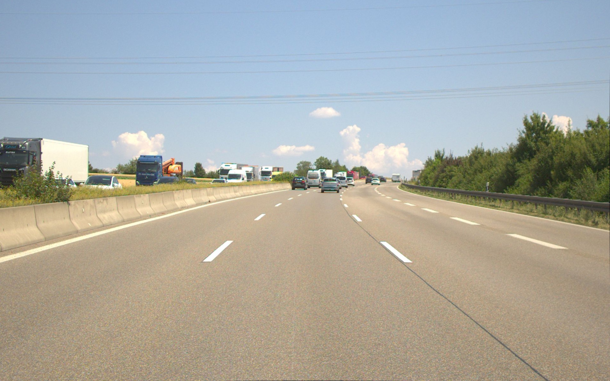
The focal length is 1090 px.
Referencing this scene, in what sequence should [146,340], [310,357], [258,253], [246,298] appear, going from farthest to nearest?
1. [258,253]
2. [246,298]
3. [146,340]
4. [310,357]

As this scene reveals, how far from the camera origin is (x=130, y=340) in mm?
10257

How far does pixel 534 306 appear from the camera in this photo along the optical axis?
1343cm

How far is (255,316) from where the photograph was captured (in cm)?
1213

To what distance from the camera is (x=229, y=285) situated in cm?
1539

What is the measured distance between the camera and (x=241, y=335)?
10.7 metres

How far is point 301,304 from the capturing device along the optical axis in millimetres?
13204

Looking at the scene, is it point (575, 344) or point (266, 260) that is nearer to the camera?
point (575, 344)

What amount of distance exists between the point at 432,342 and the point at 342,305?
2.94 metres

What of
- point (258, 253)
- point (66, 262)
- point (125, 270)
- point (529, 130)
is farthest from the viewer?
point (529, 130)

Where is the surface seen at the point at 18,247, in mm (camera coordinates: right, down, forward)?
(-5639, 1193, 21564)

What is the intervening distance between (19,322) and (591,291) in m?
8.04

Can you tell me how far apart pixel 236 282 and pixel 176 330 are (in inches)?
192

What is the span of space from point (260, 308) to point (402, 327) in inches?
84.6

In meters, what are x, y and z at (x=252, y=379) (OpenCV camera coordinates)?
(-0.39, 1.47, 8.33)

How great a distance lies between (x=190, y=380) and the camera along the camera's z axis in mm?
8242

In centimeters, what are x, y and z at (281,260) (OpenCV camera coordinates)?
(-39, 135, 1998)

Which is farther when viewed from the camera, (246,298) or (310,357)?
(246,298)

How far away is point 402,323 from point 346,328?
771mm

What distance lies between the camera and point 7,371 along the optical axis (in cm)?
858

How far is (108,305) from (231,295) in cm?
188

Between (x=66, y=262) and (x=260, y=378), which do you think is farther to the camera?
(x=66, y=262)

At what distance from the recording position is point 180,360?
360 inches
